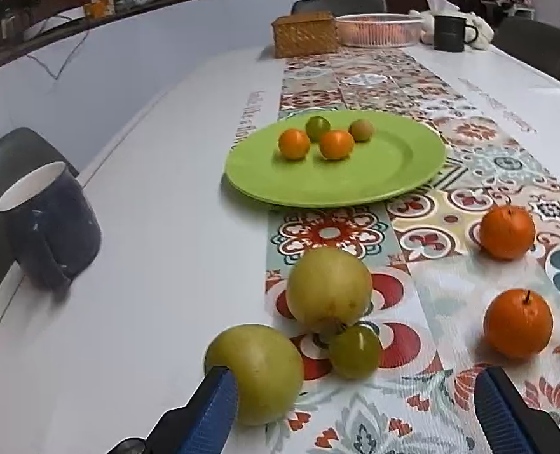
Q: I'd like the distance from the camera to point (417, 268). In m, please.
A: 0.255 meters
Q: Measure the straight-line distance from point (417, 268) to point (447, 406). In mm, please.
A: 107 millimeters
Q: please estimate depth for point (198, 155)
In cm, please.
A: 47.7 centimeters
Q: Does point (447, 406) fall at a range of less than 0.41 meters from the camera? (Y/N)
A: Y
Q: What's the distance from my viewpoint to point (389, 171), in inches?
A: 14.0 inches
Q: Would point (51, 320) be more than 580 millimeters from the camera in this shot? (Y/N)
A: N
